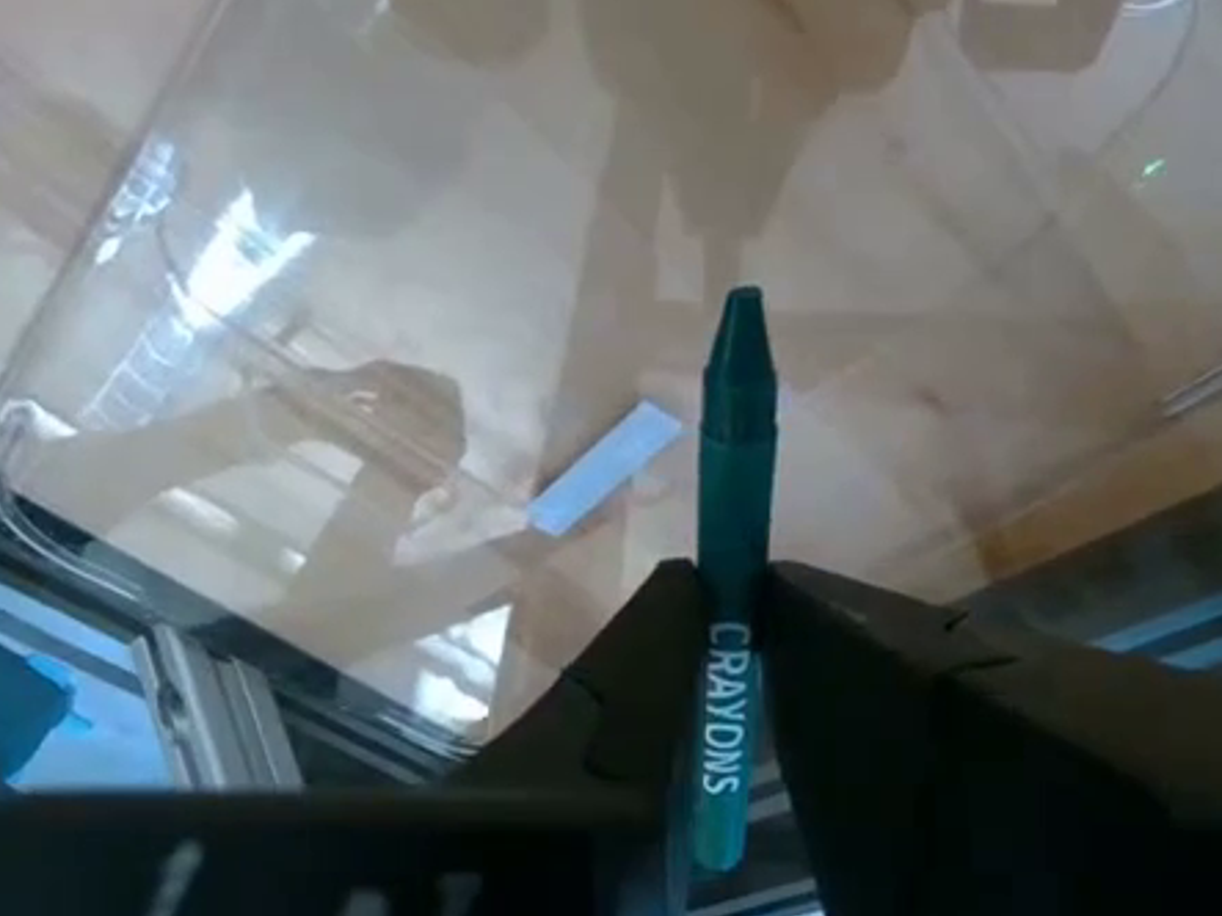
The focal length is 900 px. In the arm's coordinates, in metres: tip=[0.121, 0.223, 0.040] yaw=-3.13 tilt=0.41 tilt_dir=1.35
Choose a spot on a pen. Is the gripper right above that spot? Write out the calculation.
Pen: at (735, 464)
Where the gripper would land: (742, 587)
Gap right in the image ≈ -0.003 m
Gap up in the image ≈ 0.021 m
Image right, in the arm's axes = (cos(yaw), sin(yaw)) = (cos(-3.13), sin(-3.13)) = (-1.000, -0.012)
Image up, in the arm's axes = (-sin(yaw), cos(yaw)) = (0.012, -1.000)
Move = gap right * image right + gap up * image up = -0.003 * (-1.000, -0.012) + 0.021 * (0.012, -1.000) = (0.003, -0.021) m
New position = tip + move = (0.121, 0.223) + (0.003, -0.021) = (0.124, 0.202) m
Length of the move = sqrt(0.003^2 + (-0.021)^2) = 0.021 m
Lined up (within 0.02 m)? 0.021 >= 0.02, so no
